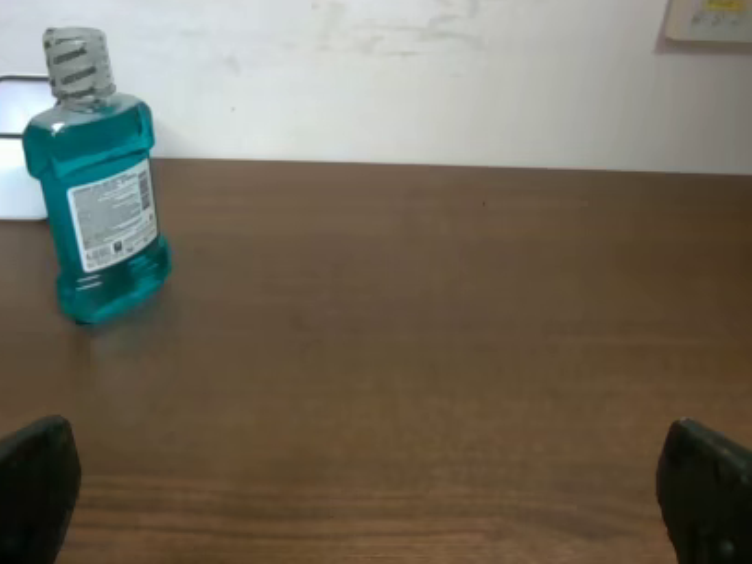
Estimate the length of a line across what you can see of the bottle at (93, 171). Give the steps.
True size ≈ 17.6 cm
Edges: (70, 29), (117, 314)
Size in the image = √((117 − 70)² + (314 − 29)²) = 289 px
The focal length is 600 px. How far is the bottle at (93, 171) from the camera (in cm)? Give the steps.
Depth = focal length × true size / size in the image = 600 × 17.6 / 289 = 36.5 cm
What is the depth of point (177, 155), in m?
0.625
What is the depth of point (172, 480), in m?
0.286
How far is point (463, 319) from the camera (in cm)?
40.9
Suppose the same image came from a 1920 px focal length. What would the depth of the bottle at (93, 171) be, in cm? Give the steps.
Depth = focal length × true size / size in the image = 1920 × 17.6 / 289 = 116.9 cm
